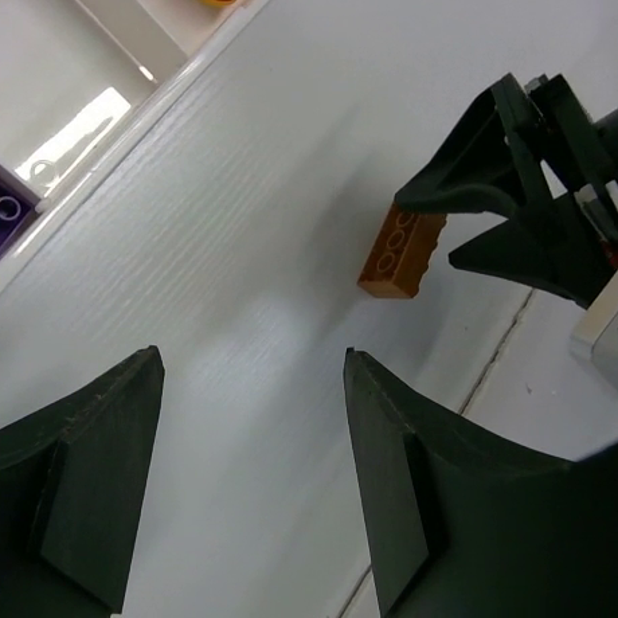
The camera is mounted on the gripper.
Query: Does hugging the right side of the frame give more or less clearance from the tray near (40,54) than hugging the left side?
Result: More
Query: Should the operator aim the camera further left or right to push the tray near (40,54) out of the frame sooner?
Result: Right
